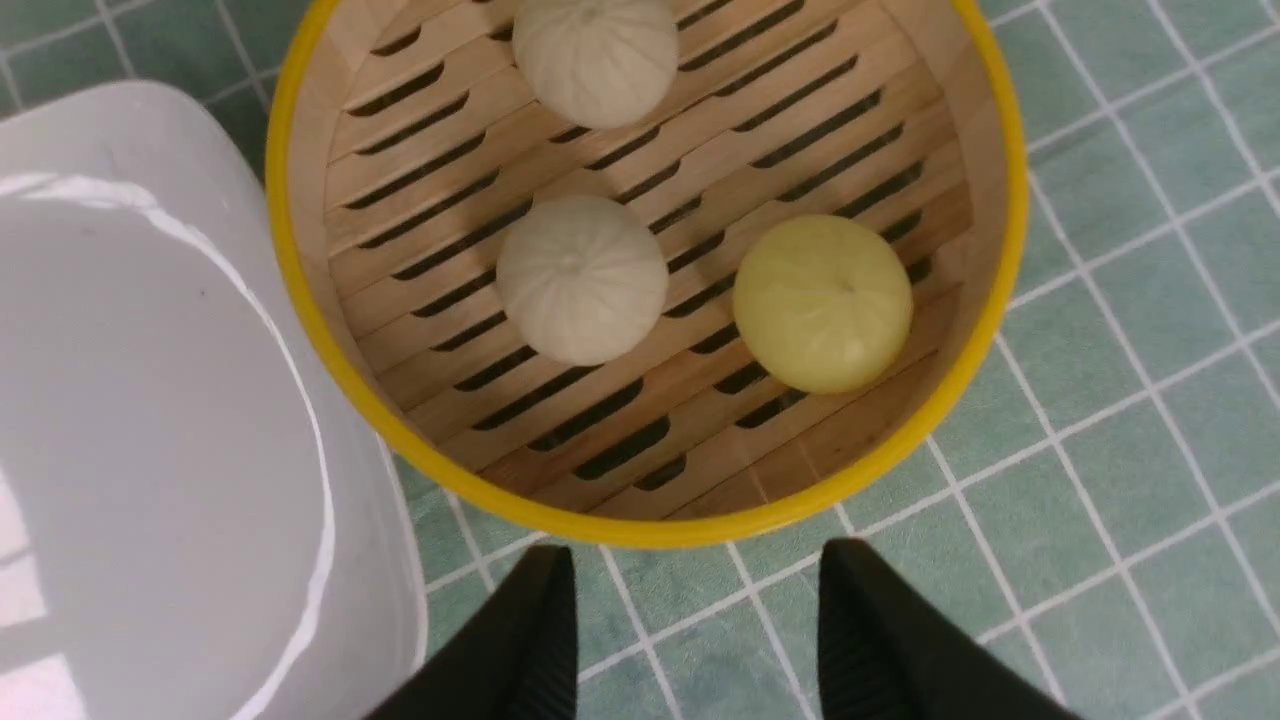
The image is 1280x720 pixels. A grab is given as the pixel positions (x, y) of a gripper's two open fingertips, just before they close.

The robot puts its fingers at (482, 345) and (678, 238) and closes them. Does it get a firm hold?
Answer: Yes

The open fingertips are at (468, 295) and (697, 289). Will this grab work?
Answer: Yes

